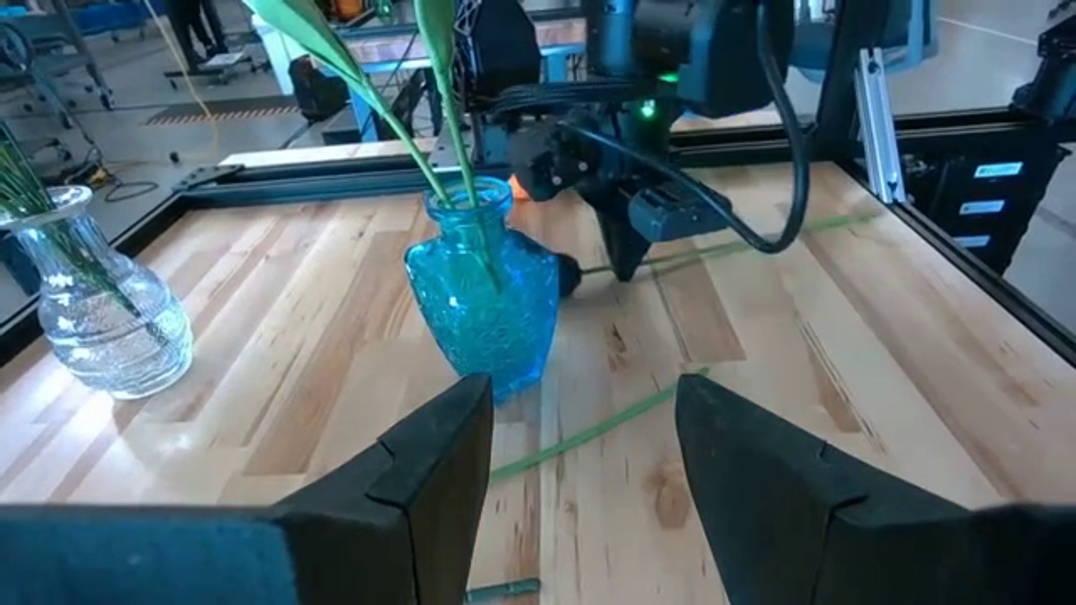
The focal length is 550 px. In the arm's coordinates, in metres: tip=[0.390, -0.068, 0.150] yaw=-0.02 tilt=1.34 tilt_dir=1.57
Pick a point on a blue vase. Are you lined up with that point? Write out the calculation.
Blue vase: pixel (479, 269)
Where the gripper would land if lowered straight down: below the picture
Gap right in the picture: about -0.048 m
Gap up in the picture: about 0.170 m
Picture right, in the arm's axes = (cos(yaw), sin(yaw)) = (cos(-0.02), sin(-0.02)) = (1.000, -0.020)
Picture up, in the arm's axes = (-sin(yaw), cos(yaw)) = (0.020, 1.000)
Move = gap right * picture right + gap up * picture up = -0.048 * (1.000, -0.020) + 0.170 * (0.020, 1.000) = (-0.045, 0.171) m
New position = tip + move = (0.390, -0.068) + (-0.045, 0.171) = (0.345, 0.103) m
Length of the move = sqrt((-0.045)^2 + 0.171^2) = 0.177 m
Lined up (within 0.02 m)? 0.177 >= 0.02, so no
